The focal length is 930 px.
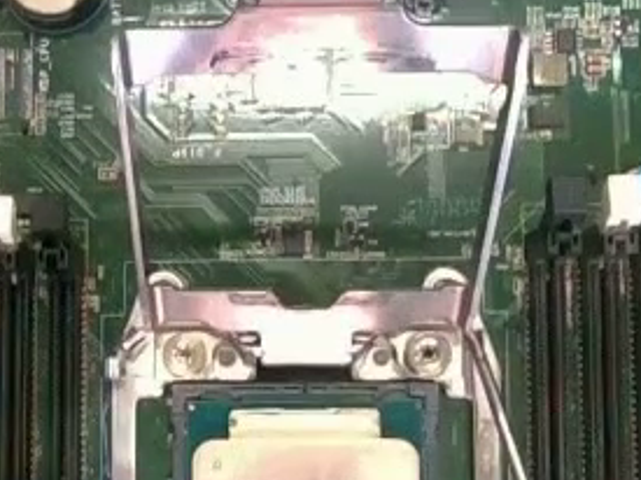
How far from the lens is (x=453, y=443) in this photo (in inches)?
7.00

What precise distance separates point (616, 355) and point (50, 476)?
0.112 metres

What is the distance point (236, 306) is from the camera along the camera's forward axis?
7.03 inches

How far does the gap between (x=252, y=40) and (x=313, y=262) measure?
5.6 centimetres

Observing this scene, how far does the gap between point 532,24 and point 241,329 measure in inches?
3.35

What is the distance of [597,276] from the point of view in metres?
0.183

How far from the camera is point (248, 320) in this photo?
0.583ft

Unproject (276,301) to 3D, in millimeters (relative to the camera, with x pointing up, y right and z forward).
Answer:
(-12, -9, 179)

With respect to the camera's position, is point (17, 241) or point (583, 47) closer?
point (17, 241)

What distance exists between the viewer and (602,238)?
0.588ft

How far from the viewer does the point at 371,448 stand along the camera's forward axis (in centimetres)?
17.1

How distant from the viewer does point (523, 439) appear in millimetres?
180

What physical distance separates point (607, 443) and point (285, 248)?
72 mm

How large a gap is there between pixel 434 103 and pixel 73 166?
74mm

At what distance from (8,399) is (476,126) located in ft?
0.353

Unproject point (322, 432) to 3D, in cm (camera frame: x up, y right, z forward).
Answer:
(-3.6, 0.0, 17.3)

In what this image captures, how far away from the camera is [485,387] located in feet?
0.569

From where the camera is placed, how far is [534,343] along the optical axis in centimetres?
18.2

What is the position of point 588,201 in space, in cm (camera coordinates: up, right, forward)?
(0.7, 5.2, 18.9)

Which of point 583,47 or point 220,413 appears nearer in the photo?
point 220,413
